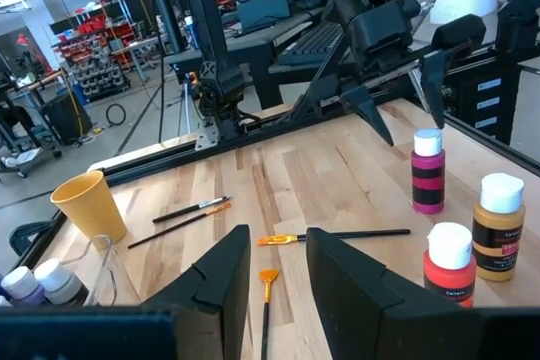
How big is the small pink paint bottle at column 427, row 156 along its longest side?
Around 10.6 centimetres, longest side.
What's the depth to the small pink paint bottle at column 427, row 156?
That's 37.9 centimetres.
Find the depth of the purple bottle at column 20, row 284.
33.3 centimetres from the camera.
